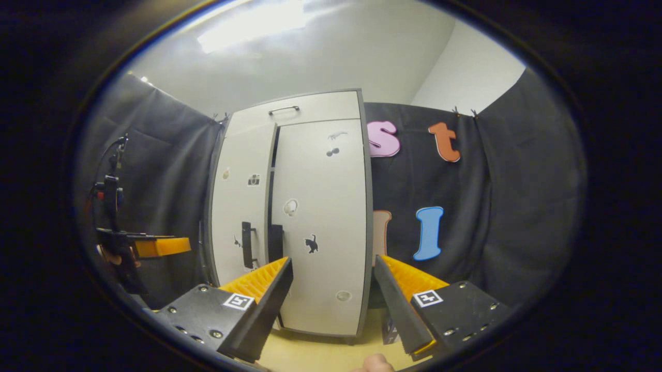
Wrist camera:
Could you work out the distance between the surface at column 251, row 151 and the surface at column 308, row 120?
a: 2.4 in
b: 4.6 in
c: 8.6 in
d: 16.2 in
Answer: c: 8.6 in
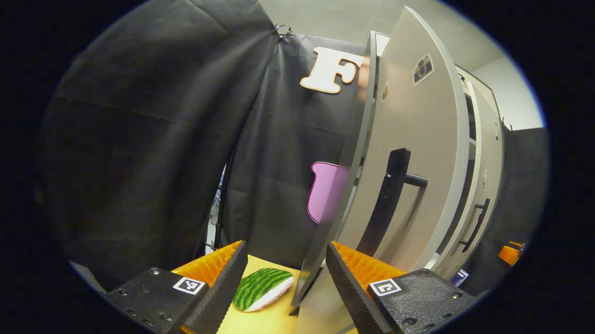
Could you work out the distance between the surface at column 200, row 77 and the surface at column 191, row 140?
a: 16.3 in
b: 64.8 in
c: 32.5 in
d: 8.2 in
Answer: d: 8.2 in
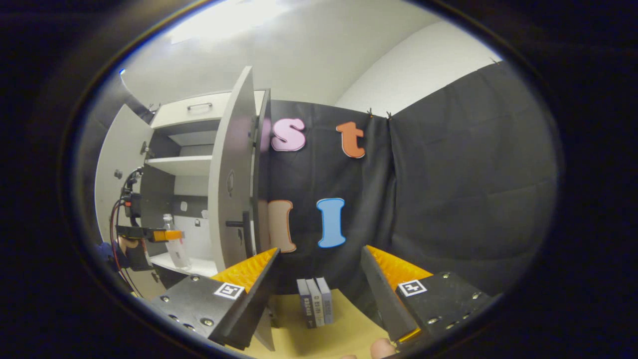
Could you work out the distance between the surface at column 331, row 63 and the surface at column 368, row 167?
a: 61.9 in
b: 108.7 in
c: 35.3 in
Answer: a: 61.9 in
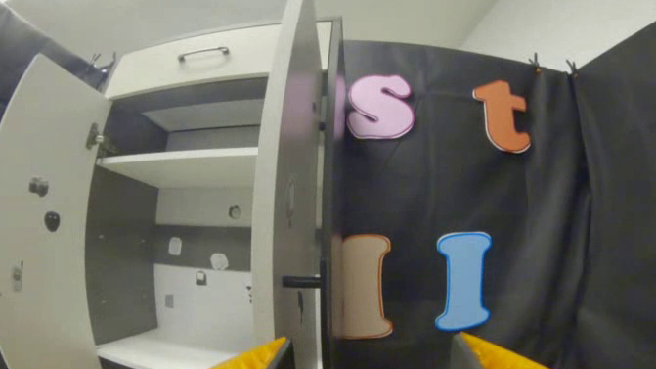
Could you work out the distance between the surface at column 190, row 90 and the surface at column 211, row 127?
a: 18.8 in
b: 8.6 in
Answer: b: 8.6 in
